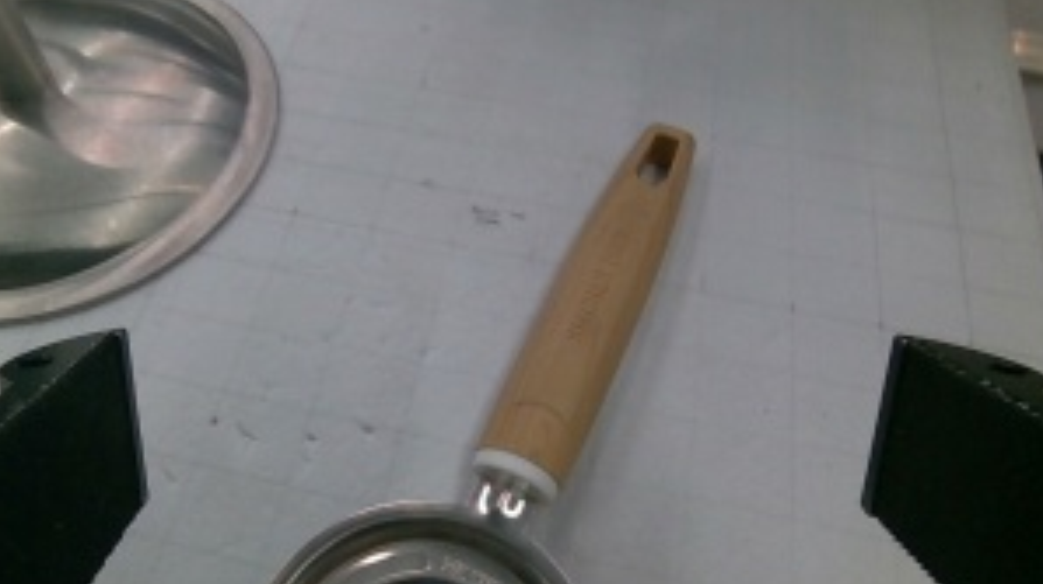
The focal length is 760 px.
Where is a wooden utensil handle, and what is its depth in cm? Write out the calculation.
Location: (558, 379)
Endpoints: (552, 287), (635, 325)
Size in the image = sqrt((635 - 552)^2 + (325 - 287)^2) = 91 px
Real size ≈ 2.3 cm
Distance = focal length * real size / size in the image = 760 * 2.3 / 91 = 19.2 cm
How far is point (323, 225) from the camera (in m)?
0.224
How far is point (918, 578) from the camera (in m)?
0.174
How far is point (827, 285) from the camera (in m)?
0.214
